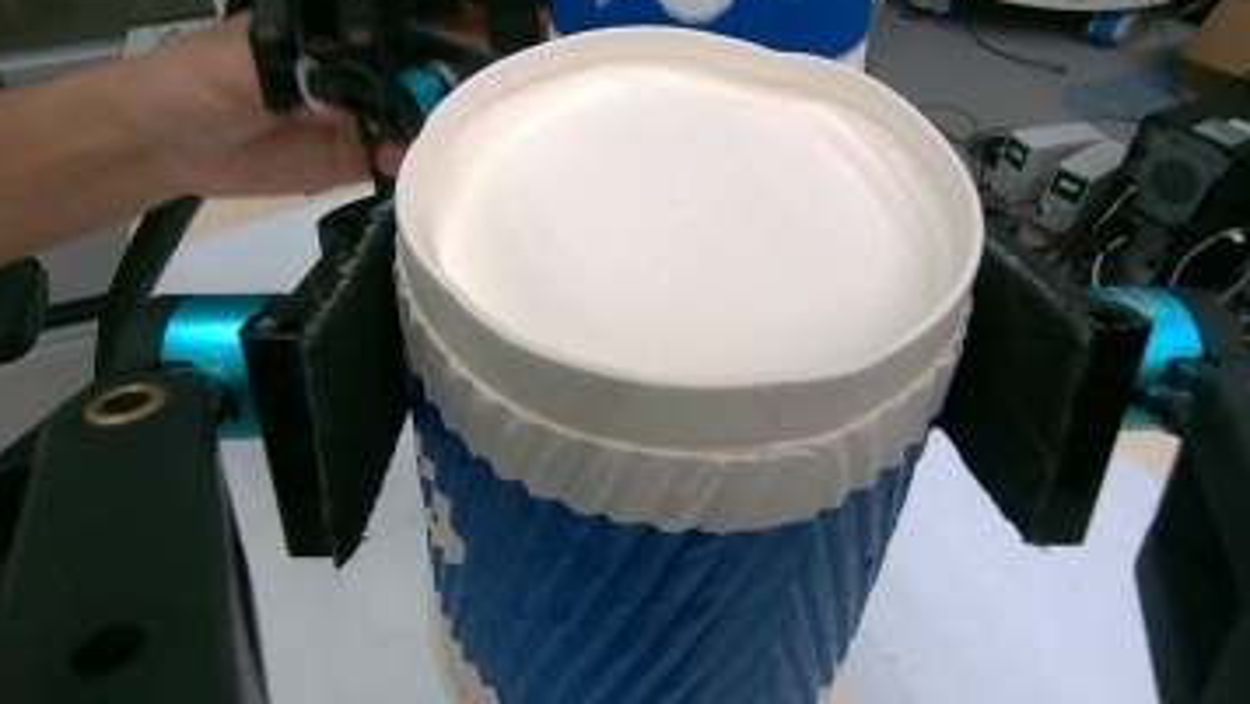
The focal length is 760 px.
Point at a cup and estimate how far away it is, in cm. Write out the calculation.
Pixel: (688, 208)
Opposite edges: (414, 366), (954, 366)
Span in the image = 954 - 414 = 540 px
Physical span ≈ 5.5 cm
Depth = focal length * physical span / span in the image = 760 * 5.5 / 540 = 7.7 cm
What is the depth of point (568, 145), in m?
0.09
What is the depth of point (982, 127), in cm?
213.5
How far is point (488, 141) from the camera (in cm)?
8.8
